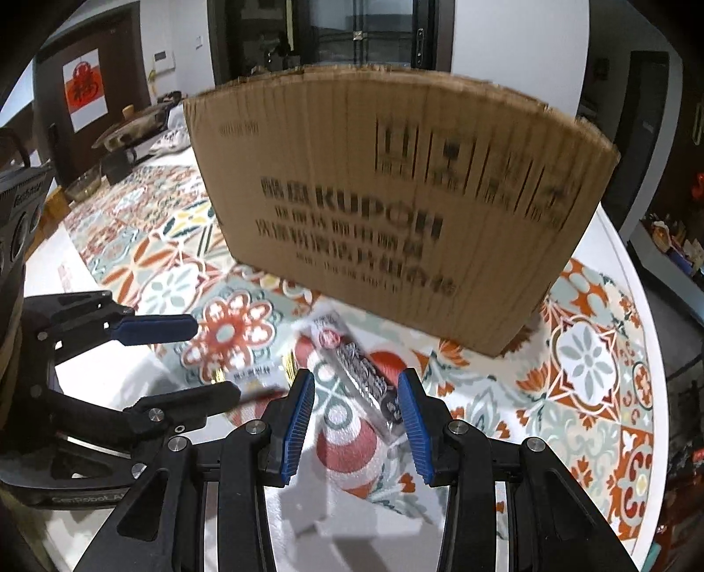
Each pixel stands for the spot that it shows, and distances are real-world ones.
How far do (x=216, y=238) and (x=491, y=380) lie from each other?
0.289 m

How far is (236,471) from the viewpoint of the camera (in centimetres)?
5.8

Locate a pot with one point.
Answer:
[128, 137]

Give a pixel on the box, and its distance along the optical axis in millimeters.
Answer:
(396, 211), 119 millimeters

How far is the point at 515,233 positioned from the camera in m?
0.098

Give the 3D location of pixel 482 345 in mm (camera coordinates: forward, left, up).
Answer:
(164, -83, -28)

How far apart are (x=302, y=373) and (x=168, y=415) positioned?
0.064 metres

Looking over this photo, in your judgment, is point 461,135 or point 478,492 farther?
point 461,135

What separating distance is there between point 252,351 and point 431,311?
0.401 ft

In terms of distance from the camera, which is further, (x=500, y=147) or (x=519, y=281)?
(x=519, y=281)

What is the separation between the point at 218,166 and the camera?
0.144m

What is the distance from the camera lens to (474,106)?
68 mm

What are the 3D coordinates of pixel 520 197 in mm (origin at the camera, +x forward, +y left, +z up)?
(85, -64, 41)

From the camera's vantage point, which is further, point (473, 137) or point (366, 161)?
point (366, 161)

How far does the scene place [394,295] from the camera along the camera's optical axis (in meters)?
0.166

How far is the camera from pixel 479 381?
16.1 cm

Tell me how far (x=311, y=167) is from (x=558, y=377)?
0.705ft

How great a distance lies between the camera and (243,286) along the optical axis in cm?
21.5

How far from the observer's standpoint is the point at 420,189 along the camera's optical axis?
0.105 m
